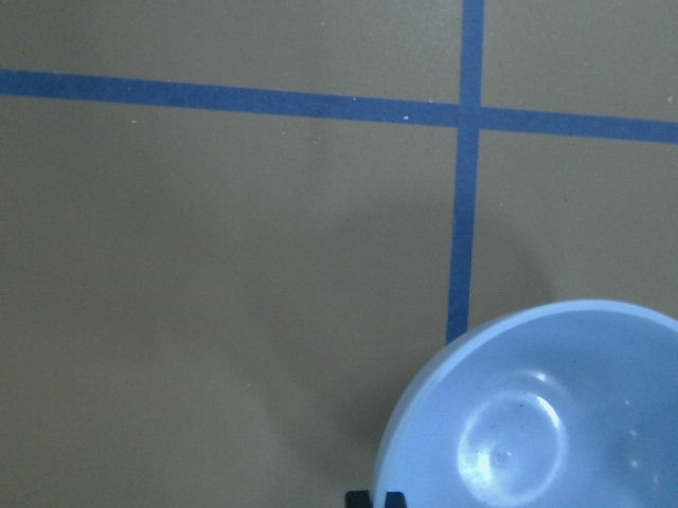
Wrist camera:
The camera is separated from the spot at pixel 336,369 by 21.5 cm.
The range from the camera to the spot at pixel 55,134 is 19.3 cm.
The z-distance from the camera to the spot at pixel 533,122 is 22.0 cm.
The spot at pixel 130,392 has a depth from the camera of 20.3 cm.
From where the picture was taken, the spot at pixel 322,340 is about 21.3 cm away.
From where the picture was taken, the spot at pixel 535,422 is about 20.1 cm away.
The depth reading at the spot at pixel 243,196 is 20.5 cm.
